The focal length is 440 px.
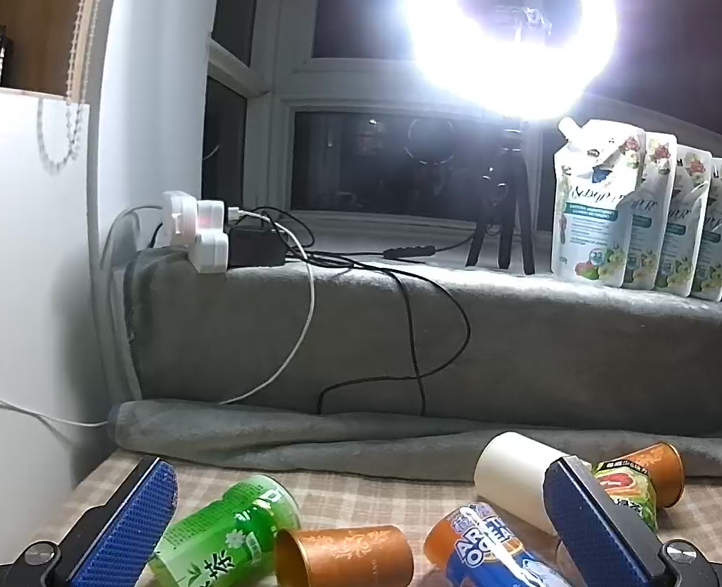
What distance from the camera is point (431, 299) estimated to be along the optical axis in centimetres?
41.5

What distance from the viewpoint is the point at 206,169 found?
38.38 inches

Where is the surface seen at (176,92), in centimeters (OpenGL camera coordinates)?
(-27.9, 31.4, -58.2)

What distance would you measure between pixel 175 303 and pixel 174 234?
0.079 meters

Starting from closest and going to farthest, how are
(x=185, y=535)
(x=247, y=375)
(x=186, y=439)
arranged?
(x=185, y=535)
(x=186, y=439)
(x=247, y=375)

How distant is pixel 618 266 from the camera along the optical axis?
19.63 inches

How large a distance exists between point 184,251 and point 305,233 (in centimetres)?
69.2

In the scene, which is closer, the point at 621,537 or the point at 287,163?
the point at 621,537

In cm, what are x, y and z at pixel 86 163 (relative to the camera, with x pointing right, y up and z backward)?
(-30.9, 15.4, -41.2)

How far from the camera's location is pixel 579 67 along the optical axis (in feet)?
1.448

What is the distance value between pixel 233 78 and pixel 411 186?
563 millimetres

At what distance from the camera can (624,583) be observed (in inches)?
2.29

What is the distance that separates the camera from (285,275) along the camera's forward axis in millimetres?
428

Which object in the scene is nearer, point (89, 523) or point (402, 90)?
point (89, 523)

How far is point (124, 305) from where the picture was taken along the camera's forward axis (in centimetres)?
43.0

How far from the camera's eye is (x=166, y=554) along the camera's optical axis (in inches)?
8.74

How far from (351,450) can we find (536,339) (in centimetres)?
21.6

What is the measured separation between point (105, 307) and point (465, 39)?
1.703 feet

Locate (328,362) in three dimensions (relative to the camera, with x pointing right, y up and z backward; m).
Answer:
(-0.033, -0.070, -0.438)

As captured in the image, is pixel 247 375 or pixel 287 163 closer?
pixel 247 375

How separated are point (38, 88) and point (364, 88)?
86.8 centimetres

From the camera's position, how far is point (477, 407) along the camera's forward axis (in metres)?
0.435

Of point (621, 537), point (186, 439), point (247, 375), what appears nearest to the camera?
point (621, 537)
